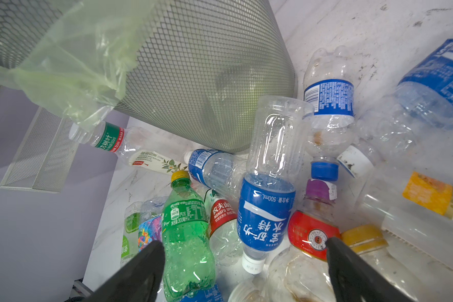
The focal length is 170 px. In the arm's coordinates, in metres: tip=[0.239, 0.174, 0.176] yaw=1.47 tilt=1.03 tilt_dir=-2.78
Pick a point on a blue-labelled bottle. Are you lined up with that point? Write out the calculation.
Blue-labelled bottle: at (284, 115)
Spot straight below the gripper: (304, 238)
Gap right in the picture ≈ 0.007 m, ignoring height (the point only appears left of the landing spot because of the viewpoint)
Gap up in the picture ≈ 0.114 m
Picture right, in the arm's axes = (cos(yaw), sin(yaw)) = (cos(1.47), sin(1.47)) = (0.101, 0.995)
Picture up, in the arm's axes = (-sin(yaw), cos(yaw)) = (-0.995, 0.101)
Move = gap right · picture right + gap up · picture up = 0.007 · (0.101, 0.995) + 0.114 · (-0.995, 0.101) = (-0.113, 0.018) m
Goal = tip + move = (0.239, 0.174) + (-0.113, 0.018) = (0.126, 0.192) m
Length of the move = √((-0.113)² + 0.018²) = 0.114 m
Lined up (within 0.02 m)? 0.114 ≥ 0.02, so no
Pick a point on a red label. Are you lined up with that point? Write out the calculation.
Red label: at (309, 233)
Spot straight below the gripper: (304, 238)
Gap right in the picture ≈ 0.006 m
Gap up in the picture ≈ 0.005 m
Picture right, in the arm's axes = (cos(yaw), sin(yaw)) = (cos(1.47), sin(1.47)) = (0.101, 0.995)
Picture up, in the arm's axes = (-sin(yaw), cos(yaw)) = (-0.995, 0.101)
Move = gap right · picture right + gap up · picture up = 0.006 · (0.101, 0.995) + 0.005 · (-0.995, 0.101) = (-0.004, 0.006) m
Goal = tip + move = (0.239, 0.174) + (-0.004, 0.006) = (0.235, 0.180) m
Length of the move = √((-0.004)² + 0.006²) = 0.007 m
Lined up (within 0.02 m)? 0.007 < 0.02, so yes
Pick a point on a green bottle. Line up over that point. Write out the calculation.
Green bottle: at (190, 261)
Spot straight below the gripper: (304, 238)
Gap right in the picture ≈ -0.133 m
Gap up in the picture ≈ -0.026 m
Picture right, in the arm's axes = (cos(yaw), sin(yaw)) = (cos(1.47), sin(1.47)) = (0.101, 0.995)
Picture up, in the arm's axes = (-sin(yaw), cos(yaw)) = (-0.995, 0.101)
Move = gap right · picture right + gap up · picture up = -0.133 · (0.101, 0.995) + (-0.026) · (-0.995, 0.101) = (0.012, -0.135) m
Goal = tip + move = (0.239, 0.174) + (0.012, -0.135) = (0.251, 0.039) m
Length of the move = √(0.012² + (-0.135)²) = 0.136 m
Lined up to begin with (within 0.02 m)? 0.136 ≥ 0.02, so no
